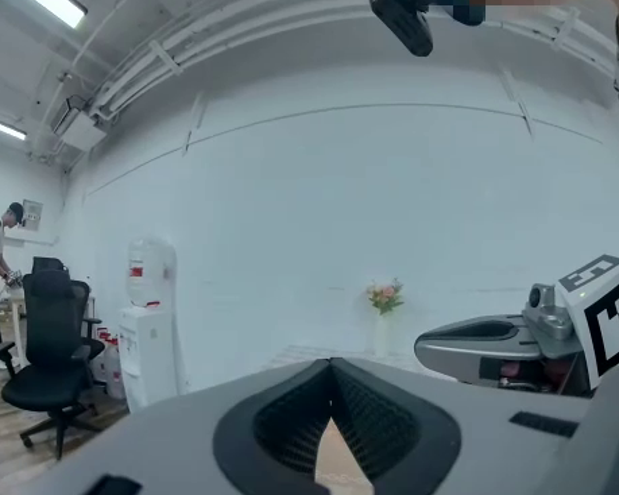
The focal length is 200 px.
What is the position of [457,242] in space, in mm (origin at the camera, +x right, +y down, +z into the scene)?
(697, -36, 829)

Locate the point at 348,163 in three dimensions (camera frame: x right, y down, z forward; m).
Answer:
(0.206, -0.454, 1.055)

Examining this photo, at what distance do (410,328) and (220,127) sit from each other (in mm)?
1829

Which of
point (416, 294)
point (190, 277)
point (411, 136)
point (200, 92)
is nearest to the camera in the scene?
point (416, 294)

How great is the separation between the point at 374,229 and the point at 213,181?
3.629 feet

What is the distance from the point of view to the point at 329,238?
102.7 centimetres

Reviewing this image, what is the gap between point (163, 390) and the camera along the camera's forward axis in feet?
3.538

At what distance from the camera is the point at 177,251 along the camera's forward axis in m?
1.349

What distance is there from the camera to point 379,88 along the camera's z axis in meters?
1.081

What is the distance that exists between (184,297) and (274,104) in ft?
4.844

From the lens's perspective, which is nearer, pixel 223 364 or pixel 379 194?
pixel 379 194

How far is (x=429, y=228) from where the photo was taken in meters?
0.882

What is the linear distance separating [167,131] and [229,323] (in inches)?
73.48

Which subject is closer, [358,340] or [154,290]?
[358,340]

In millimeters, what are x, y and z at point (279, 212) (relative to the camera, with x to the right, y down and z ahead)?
(-166, -197, 1137)

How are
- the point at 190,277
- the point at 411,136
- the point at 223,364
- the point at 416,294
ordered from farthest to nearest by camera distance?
1. the point at 190,277
2. the point at 223,364
3. the point at 411,136
4. the point at 416,294

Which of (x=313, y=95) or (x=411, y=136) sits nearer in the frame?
(x=411, y=136)

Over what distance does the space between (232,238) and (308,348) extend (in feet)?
2.542

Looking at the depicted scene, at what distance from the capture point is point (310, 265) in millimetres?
1037

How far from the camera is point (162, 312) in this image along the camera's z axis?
3.952 feet

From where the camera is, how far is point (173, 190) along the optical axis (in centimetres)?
145.6

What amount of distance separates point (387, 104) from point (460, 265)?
99.6cm

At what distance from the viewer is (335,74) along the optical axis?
47.00 inches
